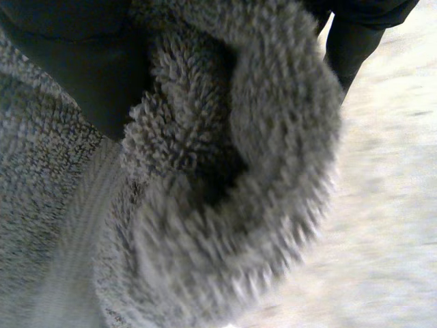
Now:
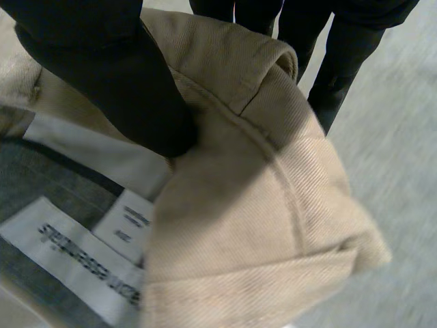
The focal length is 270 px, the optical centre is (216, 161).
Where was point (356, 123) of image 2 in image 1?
[407, 205]
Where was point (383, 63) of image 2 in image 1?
[422, 141]
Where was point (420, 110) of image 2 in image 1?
out of view
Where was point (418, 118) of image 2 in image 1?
out of view
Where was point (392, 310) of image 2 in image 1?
out of view
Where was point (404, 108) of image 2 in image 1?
out of view
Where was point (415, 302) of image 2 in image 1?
out of view
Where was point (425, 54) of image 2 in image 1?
out of view
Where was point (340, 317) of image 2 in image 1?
out of view
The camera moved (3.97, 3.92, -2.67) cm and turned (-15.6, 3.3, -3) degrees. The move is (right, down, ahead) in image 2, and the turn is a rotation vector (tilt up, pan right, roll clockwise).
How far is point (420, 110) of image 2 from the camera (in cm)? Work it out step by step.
Match in image 1: out of view, so can't triangulate
Depth ≈ 53.6 cm
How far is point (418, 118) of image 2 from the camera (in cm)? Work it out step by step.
Match in image 1: out of view, so can't triangulate
Depth ≈ 53.7 cm
